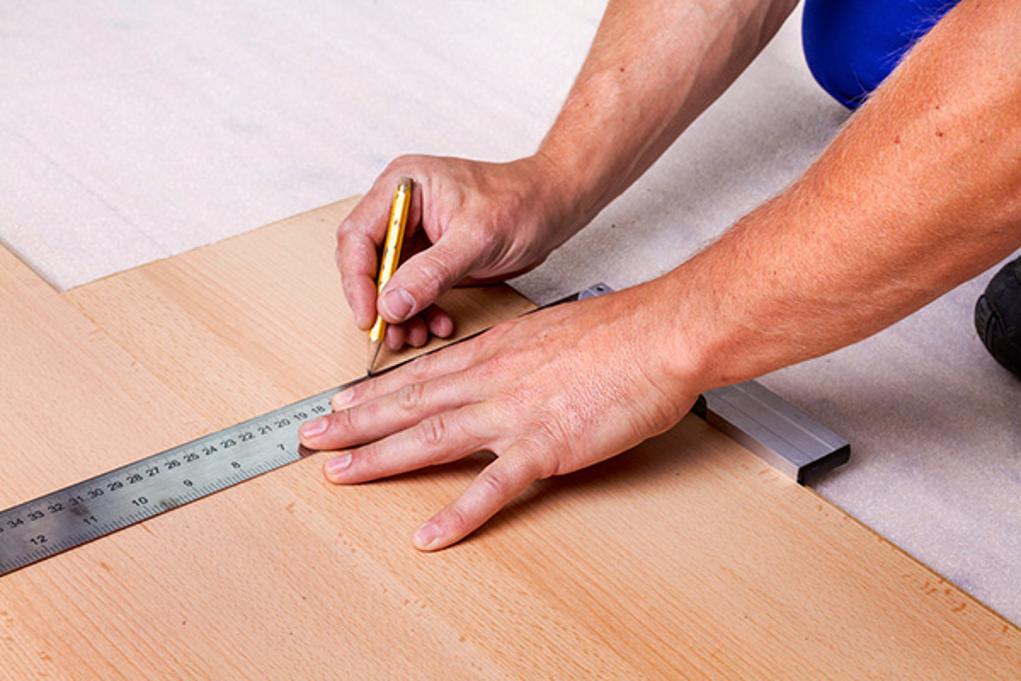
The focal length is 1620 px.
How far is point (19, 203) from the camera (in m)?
0.879
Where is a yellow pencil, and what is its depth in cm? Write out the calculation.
Position in the image: (390, 259)
Endpoints: (370, 375), (405, 177)
Apparent size = √((405 − 370)² + (375 − 177)²) = 201 px
Physical size ≈ 9.0 cm
Depth = focal length × physical size ÷ apparent size = 1620 × 9.0 ÷ 201 = 72.5 cm
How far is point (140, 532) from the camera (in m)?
0.641
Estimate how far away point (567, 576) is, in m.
0.644
